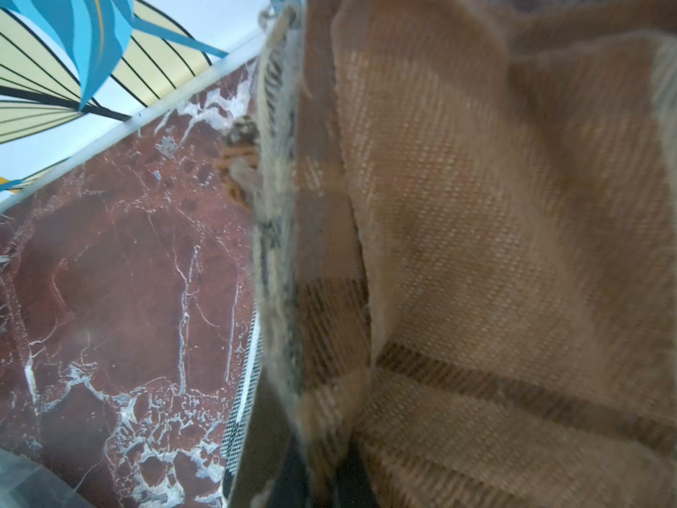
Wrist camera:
Camera-to-spot at pixel (12, 111) range? Answer in centimetres. Just the number.
=> 20.7
Of the spot at pixel (348, 453) and the spot at pixel (181, 75), is the latter farther from the camera? Reply YES or NO.
=> YES
Please identify which of the spot at pixel (138, 46) and the spot at pixel (117, 147) is nearest the camera.
=> spot at pixel (138, 46)
Camera-to-spot at pixel (83, 71) range? Answer in centimetres. Just the number.
=> 20.0
Give me the range from the camera to the spot at pixel (55, 114). Answer in centimetres. Just the number.
=> 22.3
